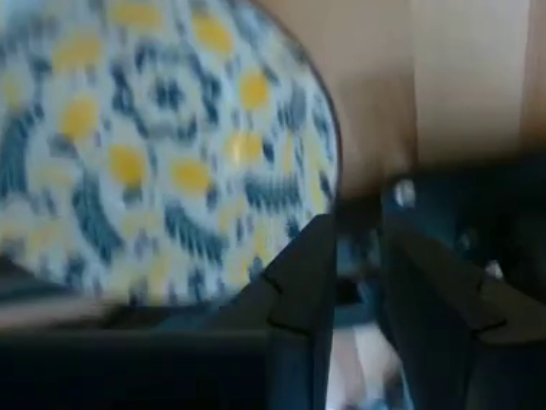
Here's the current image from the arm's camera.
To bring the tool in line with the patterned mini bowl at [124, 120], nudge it left.
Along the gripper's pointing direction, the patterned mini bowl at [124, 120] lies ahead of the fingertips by 69 mm.
